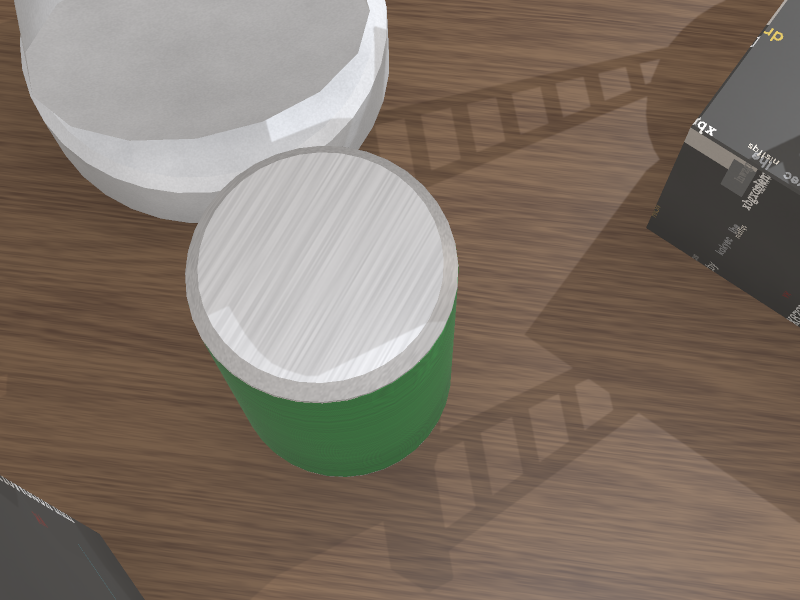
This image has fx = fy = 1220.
Find the distance between the can at pixel (329, 306) and the camera.
Answer: 13 inches
What's the distance to point (192, 224) from the camera position?
Answer: 18 inches
Depth to point (697, 18), please.
Answer: 19 inches
in the picture how much farther away point (690, 537) is than point (173, 16)
Answer: 3 inches
How far from point (697, 18) is the can at pixel (329, 306)?
Answer: 9 inches
Judge whether point (658, 184) lies more than 30 inches away from the camera.
Answer: No
Now find how far point (173, 16) is from point (192, 224).
Answer: 5 inches
Point (403, 35) is how far from the camera?
Answer: 19 inches
